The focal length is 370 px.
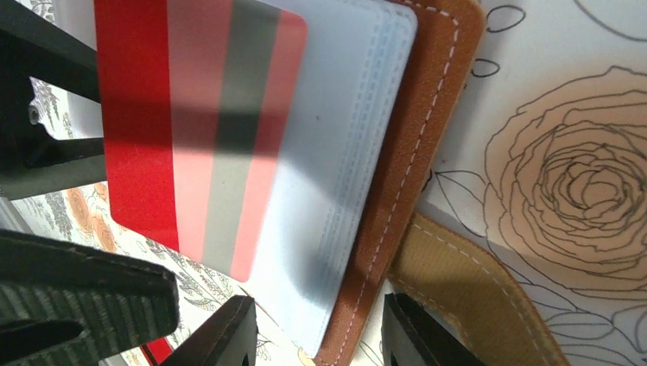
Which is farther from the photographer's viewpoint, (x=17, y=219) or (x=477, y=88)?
(x=17, y=219)

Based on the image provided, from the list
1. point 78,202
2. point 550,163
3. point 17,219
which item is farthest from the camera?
point 17,219

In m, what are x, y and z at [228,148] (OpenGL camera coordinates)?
(-0.025, 0.009, -0.097)

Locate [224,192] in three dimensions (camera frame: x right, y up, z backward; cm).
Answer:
(-2.8, -0.3, -10.4)

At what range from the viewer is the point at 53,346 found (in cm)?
6.6

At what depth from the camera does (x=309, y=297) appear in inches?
4.01

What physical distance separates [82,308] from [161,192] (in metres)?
0.057

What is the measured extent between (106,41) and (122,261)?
2.55 inches

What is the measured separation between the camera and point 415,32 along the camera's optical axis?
66 millimetres

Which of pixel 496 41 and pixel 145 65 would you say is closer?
pixel 496 41

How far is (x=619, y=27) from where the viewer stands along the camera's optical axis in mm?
54

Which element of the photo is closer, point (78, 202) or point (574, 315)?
point (574, 315)

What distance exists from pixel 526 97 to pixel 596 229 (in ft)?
0.083

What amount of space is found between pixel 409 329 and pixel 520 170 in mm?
37

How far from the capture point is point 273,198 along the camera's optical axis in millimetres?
98

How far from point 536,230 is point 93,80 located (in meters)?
0.117

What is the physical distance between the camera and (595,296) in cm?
6.6

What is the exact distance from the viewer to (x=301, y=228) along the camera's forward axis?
0.312ft

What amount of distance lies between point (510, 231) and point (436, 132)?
24 millimetres

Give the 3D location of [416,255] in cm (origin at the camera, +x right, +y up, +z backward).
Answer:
(2.1, -1.6, -8.4)

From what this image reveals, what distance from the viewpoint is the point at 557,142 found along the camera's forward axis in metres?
0.063

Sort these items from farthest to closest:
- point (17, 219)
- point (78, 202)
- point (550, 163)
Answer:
point (17, 219) > point (78, 202) > point (550, 163)

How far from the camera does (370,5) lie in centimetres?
6.7
